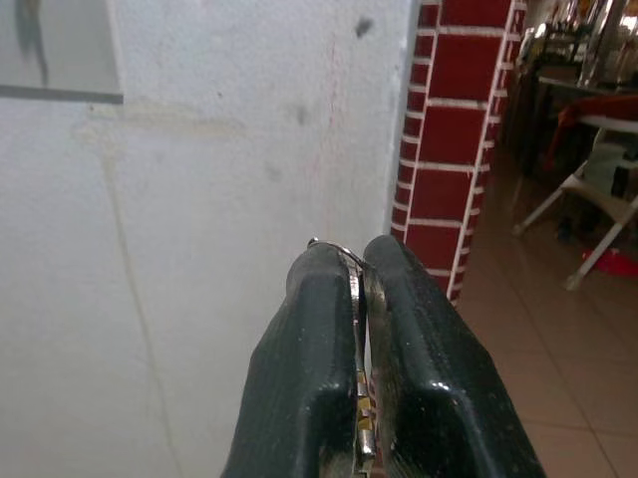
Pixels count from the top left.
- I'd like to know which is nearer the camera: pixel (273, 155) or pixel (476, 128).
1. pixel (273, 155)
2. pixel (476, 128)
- 2.
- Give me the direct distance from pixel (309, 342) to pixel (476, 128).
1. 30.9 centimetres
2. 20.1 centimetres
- 1.
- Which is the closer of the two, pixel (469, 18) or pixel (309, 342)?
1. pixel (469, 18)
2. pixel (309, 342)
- 2.
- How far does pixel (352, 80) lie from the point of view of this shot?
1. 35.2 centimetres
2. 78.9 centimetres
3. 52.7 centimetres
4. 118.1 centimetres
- 1.
